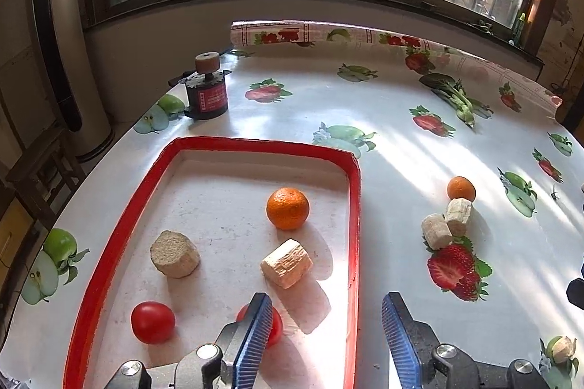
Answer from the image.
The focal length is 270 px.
Q: If the image is read out row by row starting from the top, is the cork lid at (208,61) reached after the tan chunk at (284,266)?
A. no
B. yes
A: A. no
Q: Sorting the cork lid and the tan chunk by pixel row counted from the top, largest first, which ends up first in the list: the cork lid or the tan chunk?
A. the tan chunk
B. the cork lid
A: A. the tan chunk
